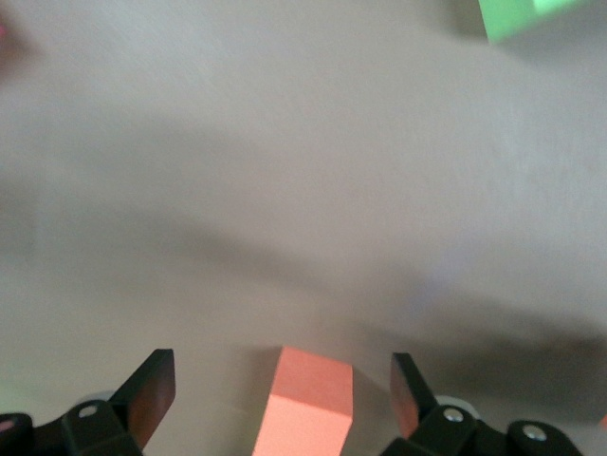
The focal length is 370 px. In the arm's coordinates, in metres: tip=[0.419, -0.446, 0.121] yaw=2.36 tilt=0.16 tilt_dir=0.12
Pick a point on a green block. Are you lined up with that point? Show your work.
Green block: at (522, 14)
Going straight down, the gripper lands at: (308, 277)
Error right in the image ≈ 0.124 m
Error up in the image ≈ 0.167 m
Image right, in the arm's axes = (cos(yaw), sin(yaw)) = (cos(2.36), sin(2.36)) = (-0.710, 0.704)
Image up, in the arm's axes = (-sin(yaw), cos(yaw)) = (-0.704, -0.710)
Move = error right × image right + error up × image up = 0.124 × (-0.710, 0.704) + 0.167 × (-0.704, -0.710) = (-0.206, -0.031) m
New position = tip + move = (0.419, -0.446) + (-0.206, -0.031) = (0.213, -0.477) m
Length of the move = √((-0.206)² + (-0.031)²) = 0.208 m
Lined up (within 0.02 m)? 0.208 ≥ 0.02, so no
